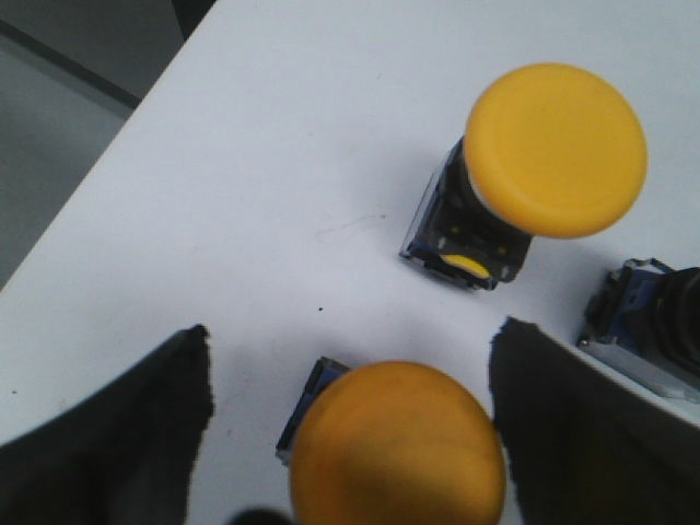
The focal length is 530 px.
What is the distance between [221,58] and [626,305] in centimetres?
15.5

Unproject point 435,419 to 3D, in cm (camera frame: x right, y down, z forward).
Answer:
(1.5, 3.2, 9.6)

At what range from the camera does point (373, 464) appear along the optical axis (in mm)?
93

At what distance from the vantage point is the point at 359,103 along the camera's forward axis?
192mm

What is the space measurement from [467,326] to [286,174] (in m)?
0.08

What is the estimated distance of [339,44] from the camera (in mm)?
196

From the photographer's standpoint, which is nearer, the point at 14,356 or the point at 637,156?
the point at 637,156

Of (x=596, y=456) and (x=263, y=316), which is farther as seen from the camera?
(x=263, y=316)

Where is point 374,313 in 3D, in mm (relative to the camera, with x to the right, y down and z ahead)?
(8, 24, 174)

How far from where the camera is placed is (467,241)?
0.14 metres

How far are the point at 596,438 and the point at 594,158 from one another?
0.06 metres

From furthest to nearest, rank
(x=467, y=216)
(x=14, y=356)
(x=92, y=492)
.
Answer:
(x=14, y=356) → (x=467, y=216) → (x=92, y=492)

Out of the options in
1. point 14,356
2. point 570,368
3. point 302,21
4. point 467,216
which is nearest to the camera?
point 570,368

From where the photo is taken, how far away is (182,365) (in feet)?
0.34

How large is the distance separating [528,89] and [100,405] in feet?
0.33

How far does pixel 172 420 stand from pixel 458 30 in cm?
17.0

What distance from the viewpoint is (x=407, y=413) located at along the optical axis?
0.313ft

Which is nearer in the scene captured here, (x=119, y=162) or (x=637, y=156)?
(x=637, y=156)

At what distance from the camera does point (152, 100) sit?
7.23 inches

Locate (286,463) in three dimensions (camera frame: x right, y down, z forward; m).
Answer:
(-0.018, 0.062, 0.149)

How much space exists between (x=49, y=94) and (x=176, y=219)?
3.042 feet

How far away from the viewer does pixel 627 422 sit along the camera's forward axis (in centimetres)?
7.7

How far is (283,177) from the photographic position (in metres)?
0.18
